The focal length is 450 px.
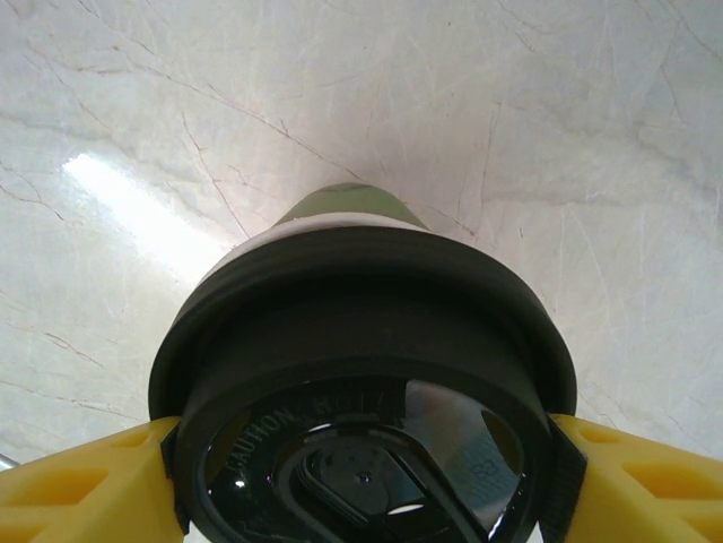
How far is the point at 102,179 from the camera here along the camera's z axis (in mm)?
200

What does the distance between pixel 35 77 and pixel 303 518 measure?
0.204 m

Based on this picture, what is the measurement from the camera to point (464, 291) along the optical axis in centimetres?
8.2

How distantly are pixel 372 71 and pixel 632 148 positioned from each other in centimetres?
12.0

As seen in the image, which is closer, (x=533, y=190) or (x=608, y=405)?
(x=533, y=190)

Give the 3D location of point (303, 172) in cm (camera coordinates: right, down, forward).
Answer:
(-2.4, -4.5, 20.0)

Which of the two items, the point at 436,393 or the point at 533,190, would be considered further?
the point at 533,190

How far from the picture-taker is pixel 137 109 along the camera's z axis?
189 millimetres

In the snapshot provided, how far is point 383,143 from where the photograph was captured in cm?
19.5

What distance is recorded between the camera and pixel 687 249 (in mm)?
214

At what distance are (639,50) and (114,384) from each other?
0.981 ft

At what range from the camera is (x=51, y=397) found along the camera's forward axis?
24.6cm

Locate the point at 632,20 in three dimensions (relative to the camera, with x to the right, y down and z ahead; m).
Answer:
(0.111, -0.101, 0.177)

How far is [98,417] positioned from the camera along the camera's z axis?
0.251 metres

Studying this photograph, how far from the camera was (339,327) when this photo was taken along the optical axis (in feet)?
0.238

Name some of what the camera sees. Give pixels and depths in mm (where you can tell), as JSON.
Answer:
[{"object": "black lid", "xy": [362, 375], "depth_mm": 70}, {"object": "green cup wall", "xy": [351, 208]}]

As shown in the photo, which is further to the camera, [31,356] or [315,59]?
[31,356]

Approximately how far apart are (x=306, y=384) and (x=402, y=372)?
0.053 ft
